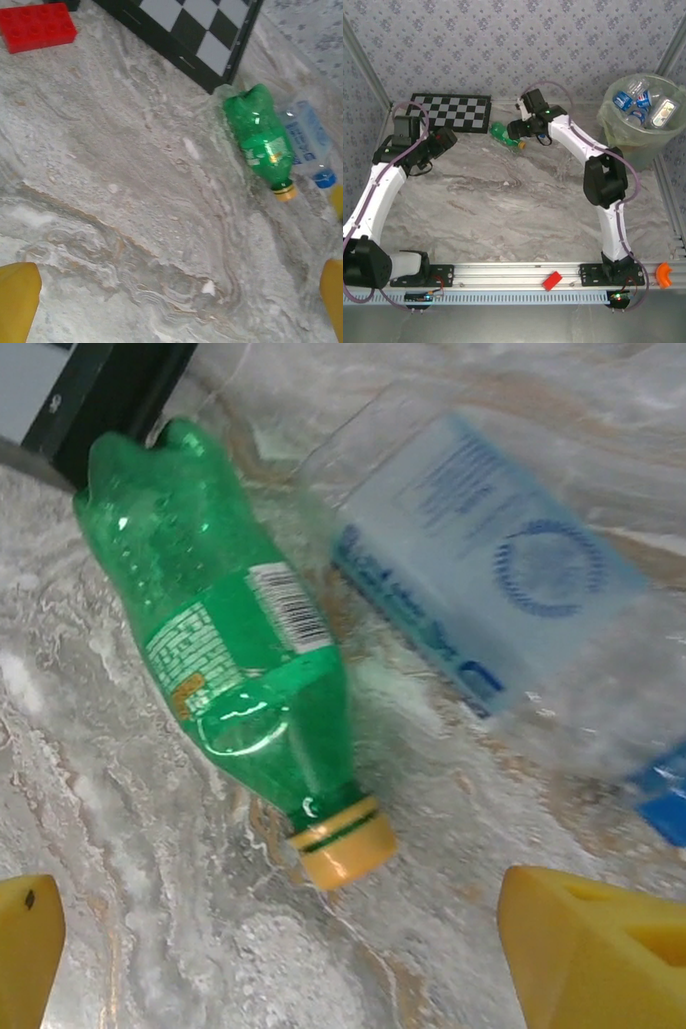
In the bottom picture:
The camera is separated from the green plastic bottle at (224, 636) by 16 centimetres.
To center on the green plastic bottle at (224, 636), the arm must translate left.
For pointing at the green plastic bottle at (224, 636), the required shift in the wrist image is up.
